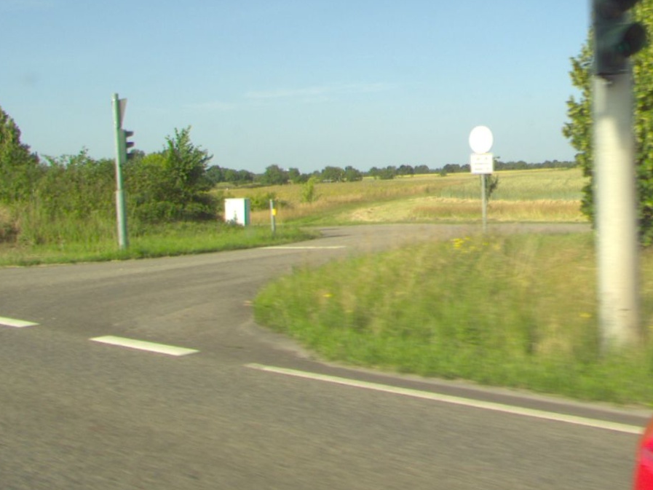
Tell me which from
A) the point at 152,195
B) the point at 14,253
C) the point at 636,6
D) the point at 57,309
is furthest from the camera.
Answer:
the point at 152,195

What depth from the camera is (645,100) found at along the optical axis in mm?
12433

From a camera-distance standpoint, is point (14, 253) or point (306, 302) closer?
point (306, 302)

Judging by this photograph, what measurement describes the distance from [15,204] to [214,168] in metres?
6.49

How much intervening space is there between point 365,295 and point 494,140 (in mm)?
8766

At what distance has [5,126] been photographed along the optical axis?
38.2 metres

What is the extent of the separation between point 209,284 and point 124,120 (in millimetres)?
8963

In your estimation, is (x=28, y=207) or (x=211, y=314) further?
(x=28, y=207)

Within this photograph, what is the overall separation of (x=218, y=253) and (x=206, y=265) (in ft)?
12.7

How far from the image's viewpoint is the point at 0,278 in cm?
1544

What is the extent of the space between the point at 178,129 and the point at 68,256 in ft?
30.7

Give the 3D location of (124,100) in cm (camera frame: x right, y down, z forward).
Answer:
(-522, -374, 2017)

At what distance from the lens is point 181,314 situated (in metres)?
10.1

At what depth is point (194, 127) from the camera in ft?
89.0

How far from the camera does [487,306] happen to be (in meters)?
7.03

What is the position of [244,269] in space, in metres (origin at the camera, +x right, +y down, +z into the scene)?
(-1.57, 0.45, 15.29)

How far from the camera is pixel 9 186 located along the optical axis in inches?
1029

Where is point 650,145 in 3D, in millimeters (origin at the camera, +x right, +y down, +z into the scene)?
(5912, -1726, 12201)

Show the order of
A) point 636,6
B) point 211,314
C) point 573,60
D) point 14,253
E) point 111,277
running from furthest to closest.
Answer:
point 14,253
point 111,277
point 573,60
point 211,314
point 636,6

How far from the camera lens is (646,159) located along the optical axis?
12481 millimetres

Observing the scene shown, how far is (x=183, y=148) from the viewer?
27.7 metres

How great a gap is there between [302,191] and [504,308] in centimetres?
5799

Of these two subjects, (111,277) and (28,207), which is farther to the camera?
(28,207)
